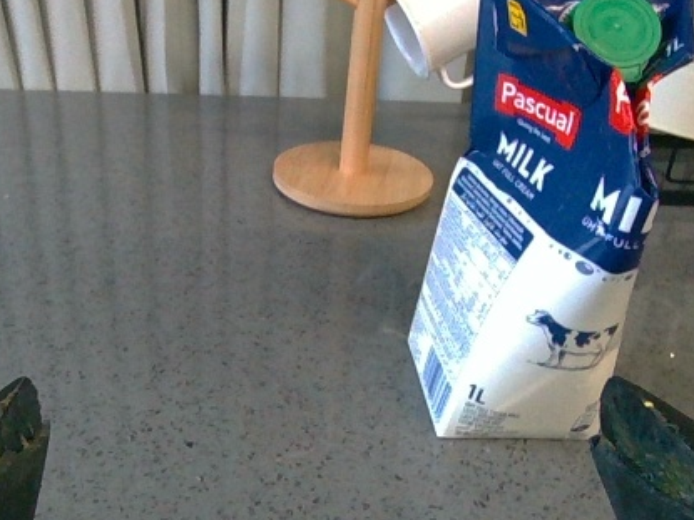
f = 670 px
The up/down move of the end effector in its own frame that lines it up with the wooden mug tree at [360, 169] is 14.1 cm down.
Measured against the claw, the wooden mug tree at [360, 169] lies right.
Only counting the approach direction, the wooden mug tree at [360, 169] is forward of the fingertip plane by 41.1 cm.
